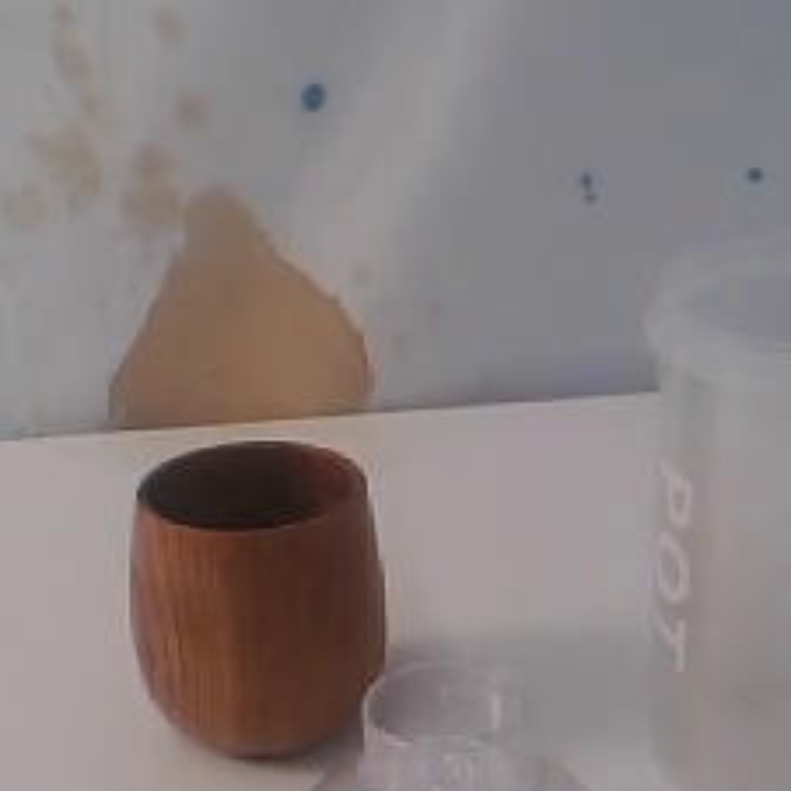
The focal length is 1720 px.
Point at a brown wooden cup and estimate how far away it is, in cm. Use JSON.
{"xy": [260, 635], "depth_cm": 47.4}
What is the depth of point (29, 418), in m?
0.705
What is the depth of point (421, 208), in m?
0.678
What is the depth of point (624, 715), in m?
0.508
